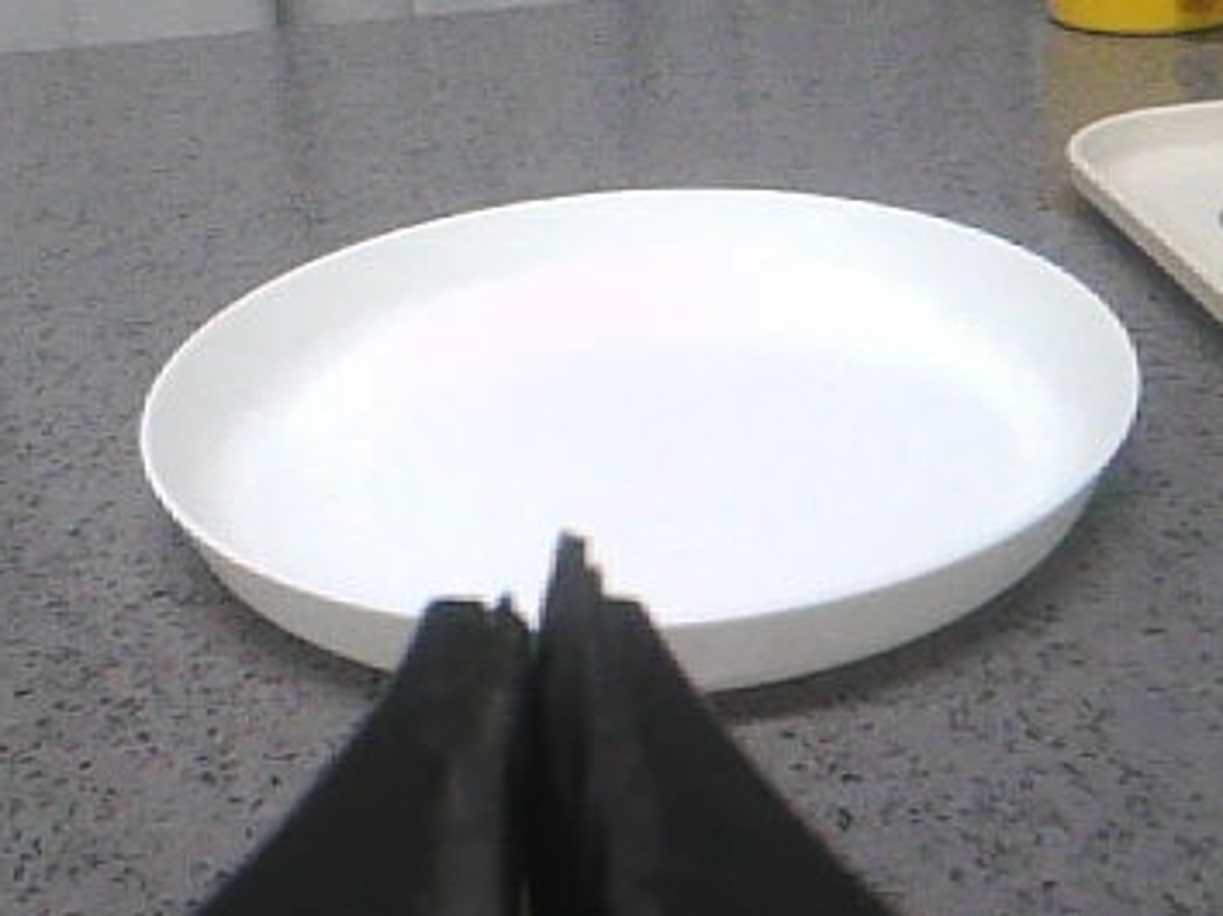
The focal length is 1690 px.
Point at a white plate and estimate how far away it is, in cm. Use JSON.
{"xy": [820, 419], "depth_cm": 34.0}
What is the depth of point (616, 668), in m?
0.099
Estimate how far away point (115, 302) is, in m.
0.441
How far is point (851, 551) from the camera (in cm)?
29.2
